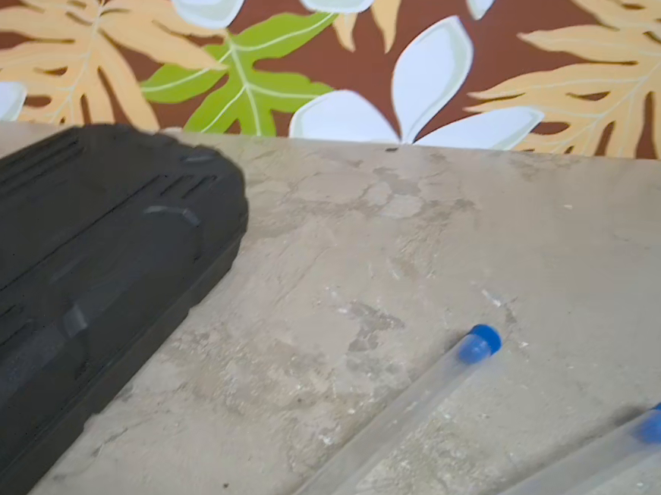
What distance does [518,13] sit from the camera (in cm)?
51.2

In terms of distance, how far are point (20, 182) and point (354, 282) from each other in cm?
21.4

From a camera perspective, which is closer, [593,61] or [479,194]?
[479,194]

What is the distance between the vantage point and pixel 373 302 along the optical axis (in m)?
0.337

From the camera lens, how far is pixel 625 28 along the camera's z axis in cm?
53.4

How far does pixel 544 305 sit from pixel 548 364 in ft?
0.174

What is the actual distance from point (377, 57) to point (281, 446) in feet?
1.229

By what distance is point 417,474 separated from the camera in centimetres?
24.5

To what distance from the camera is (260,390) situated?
0.262 meters

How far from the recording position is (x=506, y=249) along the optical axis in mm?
413

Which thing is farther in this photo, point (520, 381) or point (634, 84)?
point (634, 84)

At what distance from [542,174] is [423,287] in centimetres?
21.7

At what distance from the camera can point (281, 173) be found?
457mm

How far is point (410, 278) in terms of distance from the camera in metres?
0.363

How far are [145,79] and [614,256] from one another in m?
0.404

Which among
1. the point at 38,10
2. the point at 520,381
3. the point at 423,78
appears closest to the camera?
the point at 520,381

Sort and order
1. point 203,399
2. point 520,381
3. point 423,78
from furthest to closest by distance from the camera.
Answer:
point 423,78 > point 520,381 > point 203,399

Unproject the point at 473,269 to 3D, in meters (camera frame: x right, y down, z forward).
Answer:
(0.088, 0.015, 0.384)

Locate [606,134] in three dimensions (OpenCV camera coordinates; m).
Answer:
(0.242, -0.096, 0.583)

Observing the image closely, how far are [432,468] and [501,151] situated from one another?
365mm

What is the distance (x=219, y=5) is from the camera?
46.4cm

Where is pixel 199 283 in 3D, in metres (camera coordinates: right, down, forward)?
(-0.072, 0.018, 0.277)
